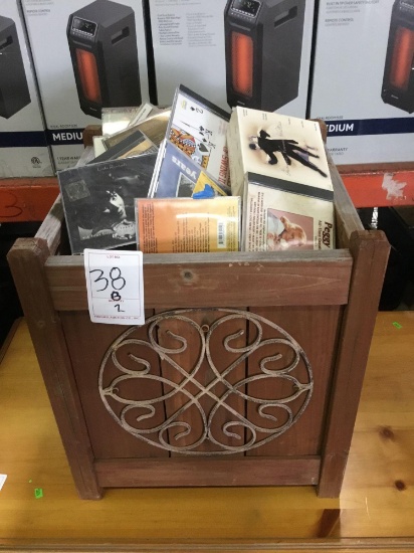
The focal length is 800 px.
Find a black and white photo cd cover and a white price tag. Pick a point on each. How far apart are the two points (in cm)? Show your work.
Black and white photo cd cover: at (105, 201), depth ≈ 111.1 cm
White price tag: at (115, 287), depth ≈ 101.4 cm
Gap across the image ≈ 12.0 cm
Depth gap = 111.1 - 101.4 = 9.7 cm
Total distance = sqrt(gap across the image^2 + depth gap^2) = sqrt(12.0^2 + 9.7^2) = 15.4 cm
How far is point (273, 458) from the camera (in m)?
1.193
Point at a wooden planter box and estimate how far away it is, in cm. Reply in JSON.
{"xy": [207, 362], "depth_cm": 109.2}
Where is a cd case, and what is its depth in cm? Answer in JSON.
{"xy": [188, 224], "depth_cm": 105.9}
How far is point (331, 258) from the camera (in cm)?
100.3
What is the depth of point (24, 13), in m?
1.330
